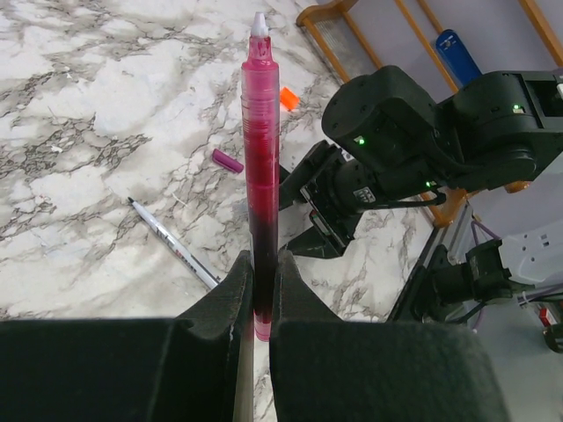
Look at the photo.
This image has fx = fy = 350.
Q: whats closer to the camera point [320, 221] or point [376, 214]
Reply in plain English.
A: Comparing point [320, 221] and point [376, 214], the smaller distance from the camera belongs to point [320, 221].
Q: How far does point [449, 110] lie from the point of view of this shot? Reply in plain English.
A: The photo places point [449, 110] at a depth of 11.3 inches.
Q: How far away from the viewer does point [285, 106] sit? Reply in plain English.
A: Point [285, 106] appears at a camera distance of 21.2 inches.
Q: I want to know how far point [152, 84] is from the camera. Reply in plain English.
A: Along the camera's viewing axis, point [152, 84] is 15.8 inches out.
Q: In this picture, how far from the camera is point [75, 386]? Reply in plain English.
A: Measured from the camera, point [75, 386] is 1.2 inches away.
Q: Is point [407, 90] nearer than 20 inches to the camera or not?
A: Yes
